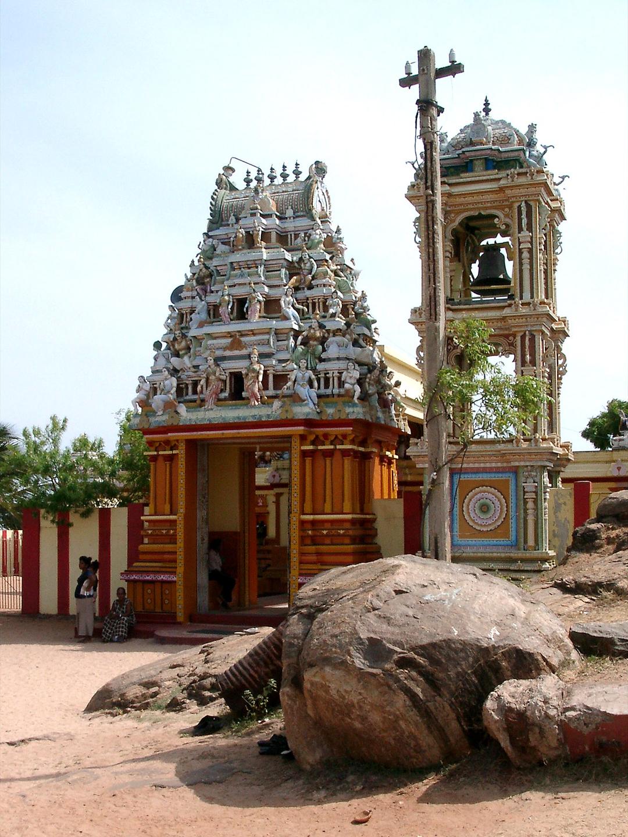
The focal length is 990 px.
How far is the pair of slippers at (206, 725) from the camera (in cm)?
989.8
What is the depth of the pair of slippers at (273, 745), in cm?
846.9
